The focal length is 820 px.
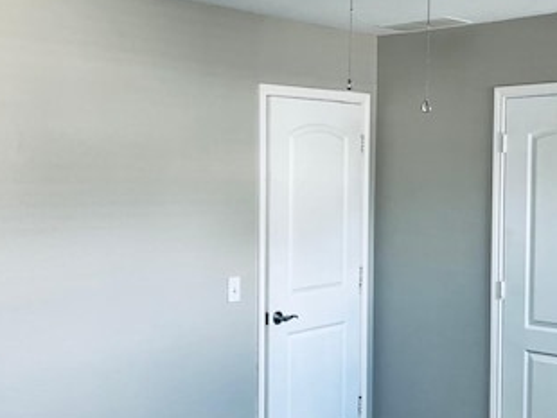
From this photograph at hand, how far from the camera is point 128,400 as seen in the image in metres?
3.60

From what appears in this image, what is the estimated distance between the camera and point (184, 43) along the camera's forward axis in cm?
379

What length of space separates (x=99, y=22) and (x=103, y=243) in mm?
938

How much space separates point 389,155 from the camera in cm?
474

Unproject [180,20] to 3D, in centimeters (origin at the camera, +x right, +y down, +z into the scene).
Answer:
(-45, -87, 377)

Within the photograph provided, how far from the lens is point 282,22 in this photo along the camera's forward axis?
4244 mm

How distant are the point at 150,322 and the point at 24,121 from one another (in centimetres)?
106

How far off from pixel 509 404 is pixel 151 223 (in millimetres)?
2070

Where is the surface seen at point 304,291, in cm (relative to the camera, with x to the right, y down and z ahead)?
(14, 44, 439)

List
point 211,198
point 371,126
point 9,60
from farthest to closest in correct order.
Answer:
point 371,126 > point 211,198 > point 9,60

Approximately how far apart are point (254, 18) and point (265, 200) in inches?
35.9

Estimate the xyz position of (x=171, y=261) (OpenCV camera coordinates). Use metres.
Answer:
(-0.49, 0.24, 3.75)

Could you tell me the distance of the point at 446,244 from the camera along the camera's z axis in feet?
14.7

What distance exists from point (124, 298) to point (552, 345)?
2105 mm

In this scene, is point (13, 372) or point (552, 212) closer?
point (13, 372)

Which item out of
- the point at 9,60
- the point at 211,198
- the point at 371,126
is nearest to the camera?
the point at 9,60

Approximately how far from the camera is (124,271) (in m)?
3.57

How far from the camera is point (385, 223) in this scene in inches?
187

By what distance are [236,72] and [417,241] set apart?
56.3 inches

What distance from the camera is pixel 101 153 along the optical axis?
3.48 m

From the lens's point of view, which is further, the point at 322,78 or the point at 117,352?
the point at 322,78

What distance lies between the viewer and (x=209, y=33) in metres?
3.90
